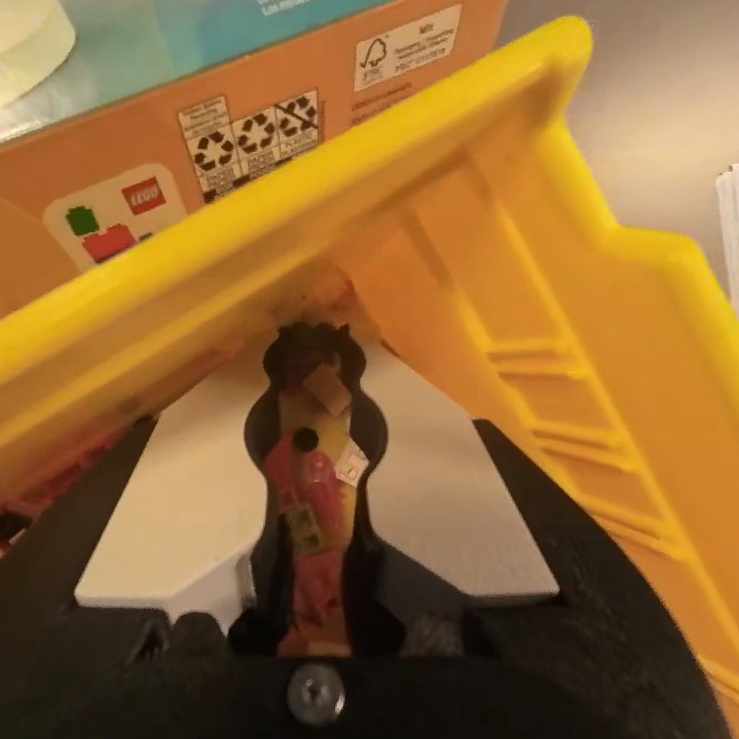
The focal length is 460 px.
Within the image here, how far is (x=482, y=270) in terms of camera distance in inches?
4.13

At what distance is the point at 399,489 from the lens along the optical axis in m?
0.08

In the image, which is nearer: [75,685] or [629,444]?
[75,685]

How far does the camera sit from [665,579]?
11.6cm

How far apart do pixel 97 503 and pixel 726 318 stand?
101 millimetres

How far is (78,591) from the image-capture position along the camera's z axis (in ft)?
0.19

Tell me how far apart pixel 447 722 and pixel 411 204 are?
0.284ft

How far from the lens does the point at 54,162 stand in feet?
0.28

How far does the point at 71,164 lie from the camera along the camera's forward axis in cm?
8.6

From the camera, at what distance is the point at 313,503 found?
0.15 metres

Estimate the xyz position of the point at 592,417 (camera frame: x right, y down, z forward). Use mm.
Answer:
(46, 10, 104)

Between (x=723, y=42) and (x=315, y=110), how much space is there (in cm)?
19.5

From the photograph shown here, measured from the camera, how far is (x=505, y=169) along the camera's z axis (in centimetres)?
8.4

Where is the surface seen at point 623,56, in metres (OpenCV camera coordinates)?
(0.096, -0.121, 0.194)

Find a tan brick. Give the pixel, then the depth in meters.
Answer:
(327, 394), 0.150 meters

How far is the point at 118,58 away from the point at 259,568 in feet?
0.31
